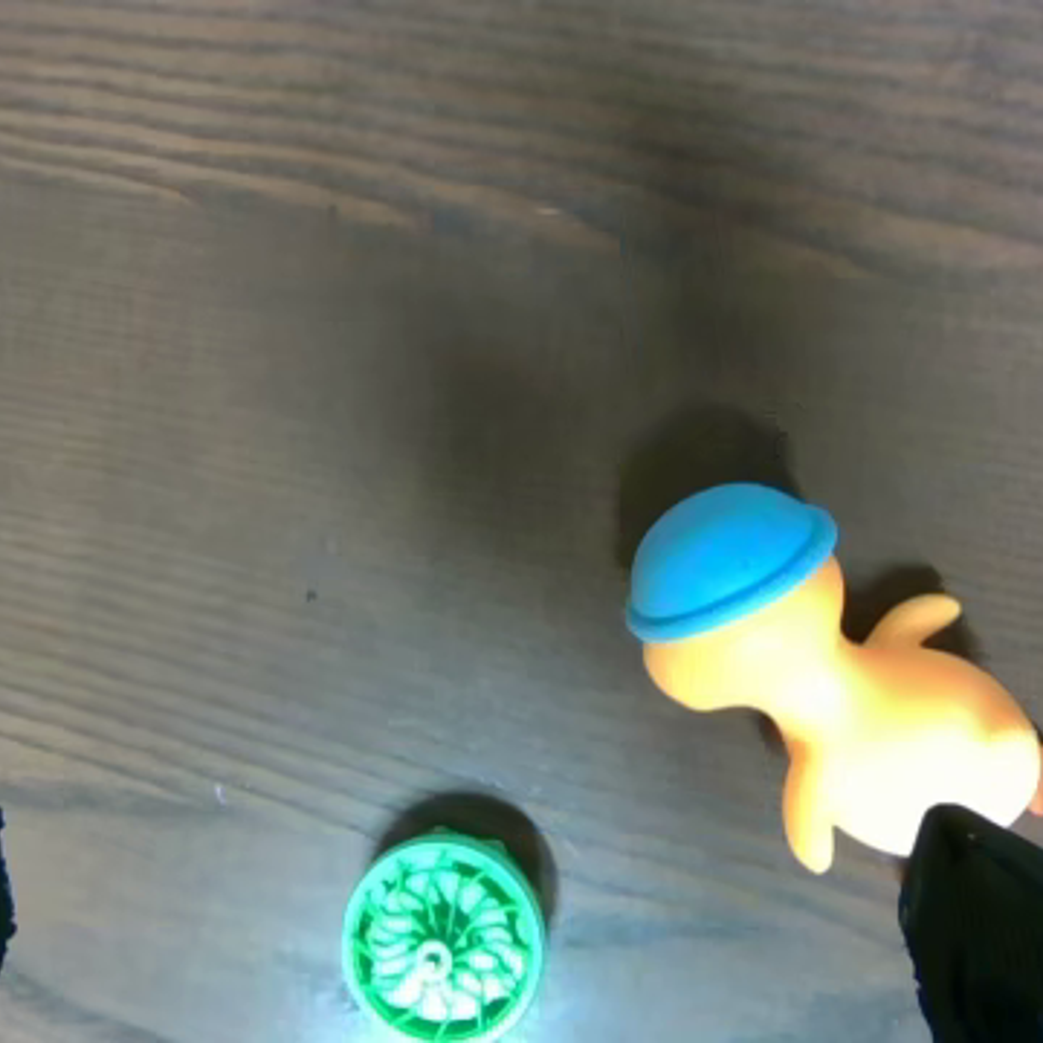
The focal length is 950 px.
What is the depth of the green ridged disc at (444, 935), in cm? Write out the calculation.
Real span ≈ 5.0 cm
Opposite edges: (343, 935), (543, 935)
Apparent span = 543 - 343 = 200 px
Depth = focal length × real span / apparent span = 950 × 5.0 / 200 = 23.8 cm
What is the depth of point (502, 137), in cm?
28.8
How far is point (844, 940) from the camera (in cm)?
24.4
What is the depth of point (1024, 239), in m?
0.264
